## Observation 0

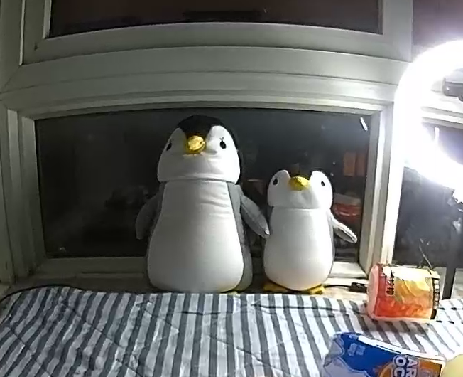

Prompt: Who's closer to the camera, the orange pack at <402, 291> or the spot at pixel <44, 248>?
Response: The orange pack at <402, 291>.

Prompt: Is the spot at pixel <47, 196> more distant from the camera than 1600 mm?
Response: No.

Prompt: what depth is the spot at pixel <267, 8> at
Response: About 744 mm.

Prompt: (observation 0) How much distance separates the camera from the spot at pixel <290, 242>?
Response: About 720 mm.

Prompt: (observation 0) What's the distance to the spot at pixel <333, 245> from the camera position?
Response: About 740 mm.

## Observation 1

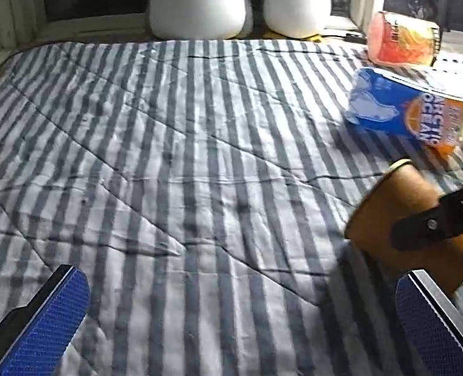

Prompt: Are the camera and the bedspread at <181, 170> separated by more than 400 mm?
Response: No.

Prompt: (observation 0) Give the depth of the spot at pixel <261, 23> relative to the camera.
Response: About 731 mm.

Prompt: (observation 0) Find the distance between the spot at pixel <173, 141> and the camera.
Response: About 715 mm.

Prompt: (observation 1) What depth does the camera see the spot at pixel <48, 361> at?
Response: About 86 mm.

